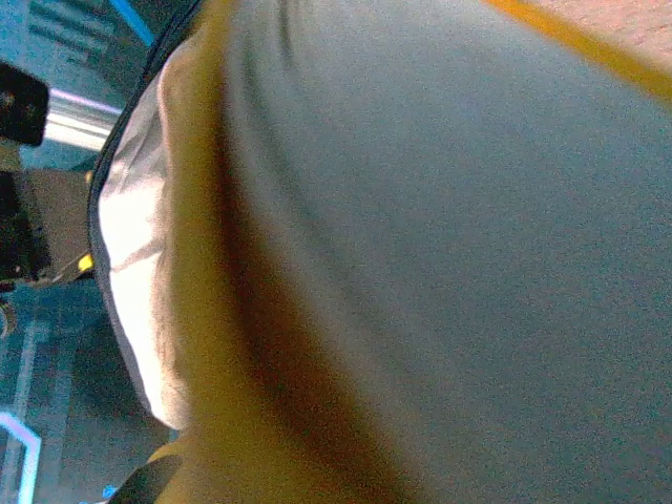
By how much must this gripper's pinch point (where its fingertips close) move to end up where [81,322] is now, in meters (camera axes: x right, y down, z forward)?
(-0.456, 0.084, 0.630)

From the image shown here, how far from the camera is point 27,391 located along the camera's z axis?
2.189 feet

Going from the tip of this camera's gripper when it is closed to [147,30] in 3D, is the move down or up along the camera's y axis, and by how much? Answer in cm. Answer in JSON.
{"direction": "up", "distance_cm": 32.0}

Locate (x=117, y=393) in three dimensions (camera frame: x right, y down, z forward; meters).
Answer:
(-0.403, 0.251, 0.745)

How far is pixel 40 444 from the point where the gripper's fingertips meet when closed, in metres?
0.808

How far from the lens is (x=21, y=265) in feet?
0.744

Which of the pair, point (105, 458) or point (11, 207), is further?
point (105, 458)

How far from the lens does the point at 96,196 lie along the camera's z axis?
0.733ft

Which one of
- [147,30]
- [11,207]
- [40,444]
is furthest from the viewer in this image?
[40,444]

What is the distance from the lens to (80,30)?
0.520 meters

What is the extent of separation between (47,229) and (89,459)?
67.0cm

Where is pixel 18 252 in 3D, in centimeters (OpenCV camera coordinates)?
(-17.8, -0.2, 22.6)

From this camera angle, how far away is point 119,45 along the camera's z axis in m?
0.546

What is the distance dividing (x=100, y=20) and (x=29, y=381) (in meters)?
0.568

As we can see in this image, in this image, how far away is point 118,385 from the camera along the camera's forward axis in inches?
29.45

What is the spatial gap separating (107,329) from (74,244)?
0.606 meters

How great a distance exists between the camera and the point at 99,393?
72.8 cm

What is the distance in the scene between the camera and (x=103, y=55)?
0.564 m

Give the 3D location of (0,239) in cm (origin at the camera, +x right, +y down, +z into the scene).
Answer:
(-18.4, -0.9, 22.2)

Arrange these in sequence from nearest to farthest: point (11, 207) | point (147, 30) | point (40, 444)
1. point (11, 207)
2. point (147, 30)
3. point (40, 444)

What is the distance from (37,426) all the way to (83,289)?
0.233m

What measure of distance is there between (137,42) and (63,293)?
442 millimetres

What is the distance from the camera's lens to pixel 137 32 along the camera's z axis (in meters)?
0.519

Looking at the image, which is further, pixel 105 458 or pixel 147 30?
pixel 105 458

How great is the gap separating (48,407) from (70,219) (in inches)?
24.81
